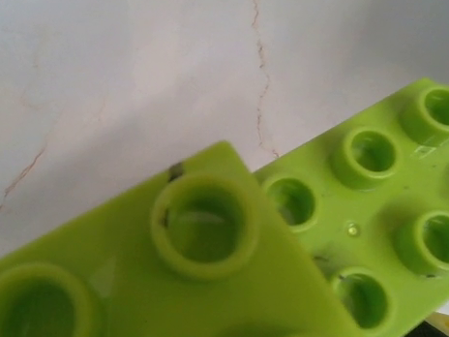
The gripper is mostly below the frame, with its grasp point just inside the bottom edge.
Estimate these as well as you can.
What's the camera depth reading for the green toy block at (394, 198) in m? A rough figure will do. 0.07 m
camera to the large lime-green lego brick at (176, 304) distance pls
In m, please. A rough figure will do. 0.06 m
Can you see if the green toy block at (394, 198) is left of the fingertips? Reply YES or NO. NO
